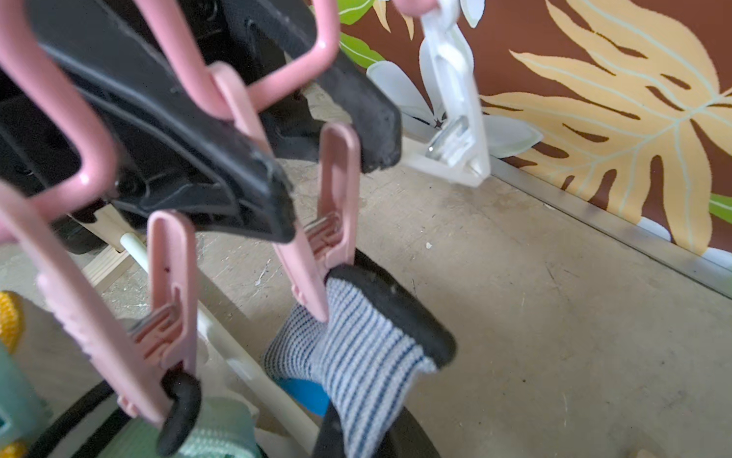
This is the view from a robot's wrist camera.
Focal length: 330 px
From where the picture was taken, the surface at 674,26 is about 19.9 centimeters away.
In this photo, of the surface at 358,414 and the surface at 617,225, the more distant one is the surface at 617,225.
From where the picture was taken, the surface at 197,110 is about 6.5 centimeters away.
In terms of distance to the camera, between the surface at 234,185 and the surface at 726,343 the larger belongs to the surface at 726,343.
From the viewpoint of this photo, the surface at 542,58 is 26.2 centimeters away.
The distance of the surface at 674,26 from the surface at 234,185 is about 27.0 centimeters.
